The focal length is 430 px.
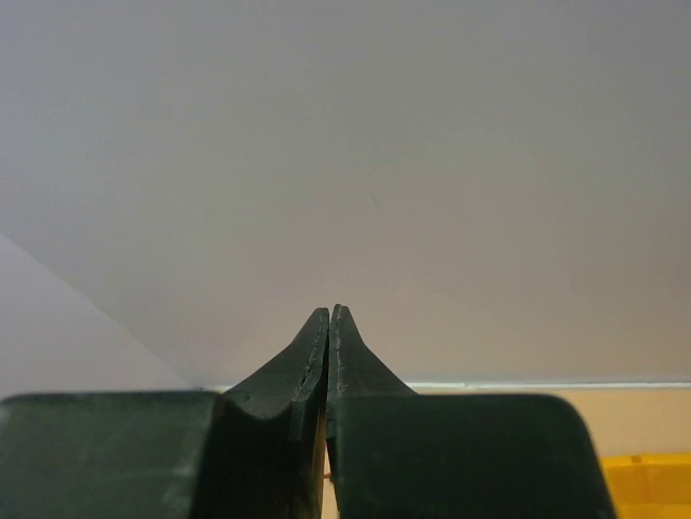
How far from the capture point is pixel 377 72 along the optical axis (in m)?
0.333

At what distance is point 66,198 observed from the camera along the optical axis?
57.7 cm

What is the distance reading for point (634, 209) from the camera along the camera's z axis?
1.133ft

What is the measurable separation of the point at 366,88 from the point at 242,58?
110 mm

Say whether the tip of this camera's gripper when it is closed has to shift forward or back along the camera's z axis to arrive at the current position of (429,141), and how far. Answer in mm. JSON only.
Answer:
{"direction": "forward", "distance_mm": 212}

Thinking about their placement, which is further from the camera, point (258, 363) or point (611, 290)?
point (258, 363)

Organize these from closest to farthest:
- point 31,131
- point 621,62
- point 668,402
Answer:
point 621,62 → point 668,402 → point 31,131

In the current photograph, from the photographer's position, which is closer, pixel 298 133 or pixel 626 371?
pixel 298 133

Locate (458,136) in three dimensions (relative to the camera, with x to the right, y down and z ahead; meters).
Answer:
(0.091, -0.103, 0.350)

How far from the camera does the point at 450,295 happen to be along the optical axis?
47.9 cm

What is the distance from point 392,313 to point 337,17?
0.332 meters

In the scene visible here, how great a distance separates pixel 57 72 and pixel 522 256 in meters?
0.499

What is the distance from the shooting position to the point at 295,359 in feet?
0.317

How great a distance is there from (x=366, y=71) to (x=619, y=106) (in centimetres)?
18.5

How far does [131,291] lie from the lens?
0.700 metres

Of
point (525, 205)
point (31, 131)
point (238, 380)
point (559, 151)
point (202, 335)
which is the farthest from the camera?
point (238, 380)

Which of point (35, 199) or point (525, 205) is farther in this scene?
point (35, 199)

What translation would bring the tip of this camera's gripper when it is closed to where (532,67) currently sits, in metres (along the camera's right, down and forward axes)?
(0.136, -0.157, 0.149)

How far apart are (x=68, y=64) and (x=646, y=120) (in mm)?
510

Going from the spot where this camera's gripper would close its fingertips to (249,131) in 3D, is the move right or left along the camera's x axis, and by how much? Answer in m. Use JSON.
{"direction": "left", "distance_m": 0.088}

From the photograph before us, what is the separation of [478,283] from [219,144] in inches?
12.00

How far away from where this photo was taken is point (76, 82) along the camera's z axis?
0.430m

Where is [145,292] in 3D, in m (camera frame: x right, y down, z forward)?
(-0.328, 0.048, 0.689)

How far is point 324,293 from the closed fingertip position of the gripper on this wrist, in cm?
39.8

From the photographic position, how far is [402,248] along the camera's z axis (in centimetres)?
45.3

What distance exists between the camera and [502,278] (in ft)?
1.439

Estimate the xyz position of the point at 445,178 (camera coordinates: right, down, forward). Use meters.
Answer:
(0.087, -0.075, 0.381)
